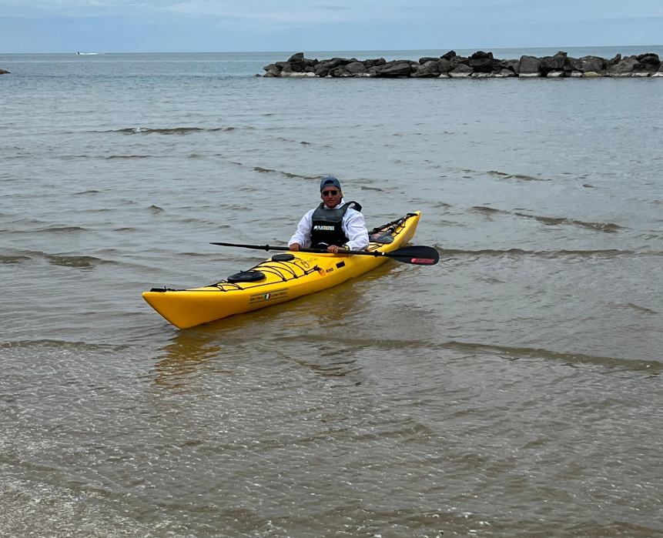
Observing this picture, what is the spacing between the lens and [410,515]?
4.27 metres

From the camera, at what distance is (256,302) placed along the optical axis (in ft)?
25.7

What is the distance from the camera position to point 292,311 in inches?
318

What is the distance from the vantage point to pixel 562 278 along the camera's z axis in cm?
917

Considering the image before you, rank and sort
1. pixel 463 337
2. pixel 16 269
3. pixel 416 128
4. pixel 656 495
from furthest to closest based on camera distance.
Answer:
pixel 416 128 > pixel 16 269 > pixel 463 337 > pixel 656 495

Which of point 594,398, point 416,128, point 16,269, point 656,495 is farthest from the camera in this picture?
point 416,128

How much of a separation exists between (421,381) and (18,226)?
8.11 meters

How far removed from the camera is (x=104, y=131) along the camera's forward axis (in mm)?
27469

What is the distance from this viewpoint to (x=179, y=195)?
14.9 meters

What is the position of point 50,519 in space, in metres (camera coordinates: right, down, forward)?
(-1.48, 1.32, 4.18)

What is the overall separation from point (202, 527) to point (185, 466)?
0.69 metres

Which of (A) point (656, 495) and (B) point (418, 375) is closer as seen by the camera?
(A) point (656, 495)

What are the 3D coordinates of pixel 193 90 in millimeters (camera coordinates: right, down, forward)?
(-9931, -12872, 57156)

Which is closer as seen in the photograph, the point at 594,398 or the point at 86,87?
the point at 594,398

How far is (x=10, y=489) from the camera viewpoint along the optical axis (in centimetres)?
446

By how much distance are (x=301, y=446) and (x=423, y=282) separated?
4514 mm

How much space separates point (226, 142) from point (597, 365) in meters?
19.1

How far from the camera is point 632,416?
17.9ft

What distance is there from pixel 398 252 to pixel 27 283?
4.22m

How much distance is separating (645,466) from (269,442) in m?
2.31

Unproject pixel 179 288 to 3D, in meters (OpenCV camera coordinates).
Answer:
(-1.67, 0.21, 8.71)

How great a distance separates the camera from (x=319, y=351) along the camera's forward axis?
6895 millimetres

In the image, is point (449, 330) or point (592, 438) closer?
point (592, 438)
